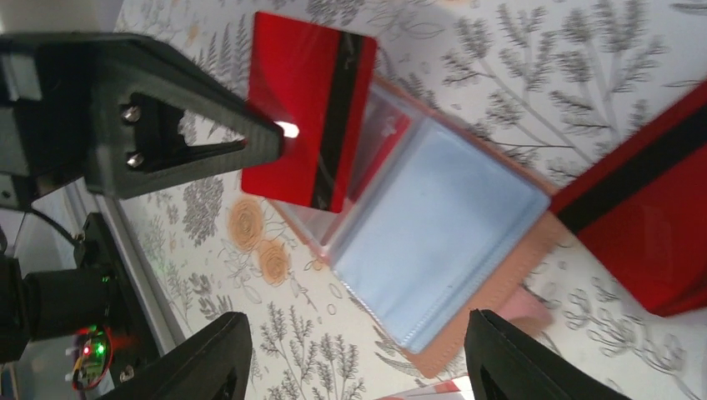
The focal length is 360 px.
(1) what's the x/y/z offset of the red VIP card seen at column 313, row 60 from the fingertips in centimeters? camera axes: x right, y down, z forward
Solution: (-2.0, -9.4, 5.6)
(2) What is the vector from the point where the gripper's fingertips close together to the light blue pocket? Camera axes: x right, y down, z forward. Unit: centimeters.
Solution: (4.3, -3.2, 6.8)
